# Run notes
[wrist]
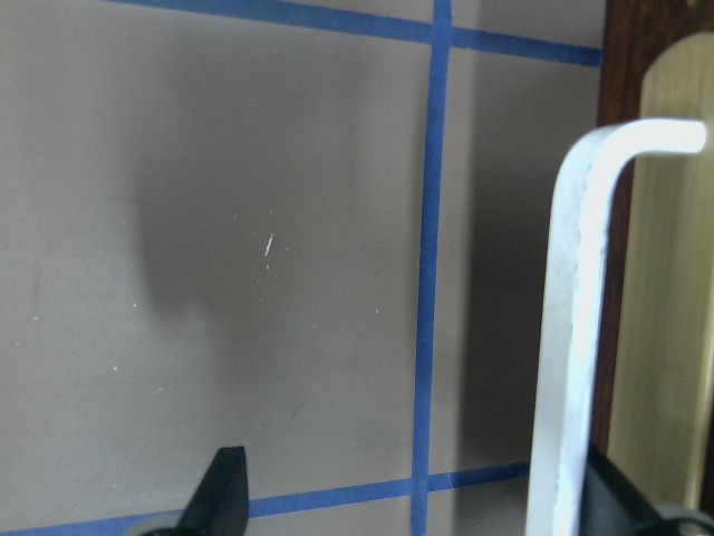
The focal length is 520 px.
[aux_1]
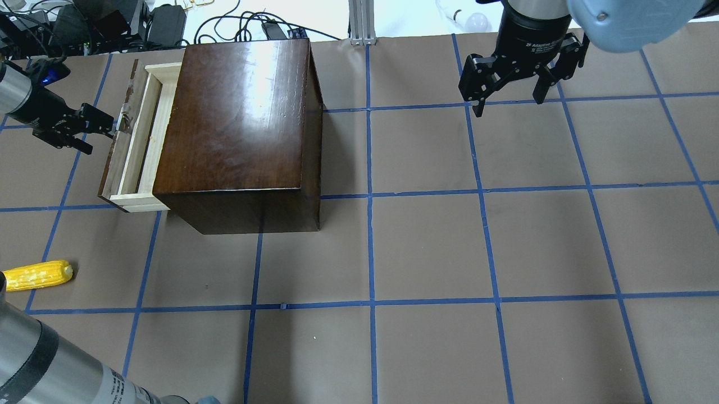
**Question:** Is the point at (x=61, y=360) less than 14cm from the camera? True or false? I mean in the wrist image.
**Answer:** False

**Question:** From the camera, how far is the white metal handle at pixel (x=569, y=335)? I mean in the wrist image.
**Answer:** 12.1cm

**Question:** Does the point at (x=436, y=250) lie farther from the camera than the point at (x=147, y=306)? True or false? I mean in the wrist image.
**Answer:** True

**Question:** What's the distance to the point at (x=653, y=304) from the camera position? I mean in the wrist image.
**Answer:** 15.3cm

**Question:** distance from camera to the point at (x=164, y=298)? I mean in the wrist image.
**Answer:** 23.9cm

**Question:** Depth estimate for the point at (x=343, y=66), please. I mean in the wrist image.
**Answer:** 24.9cm

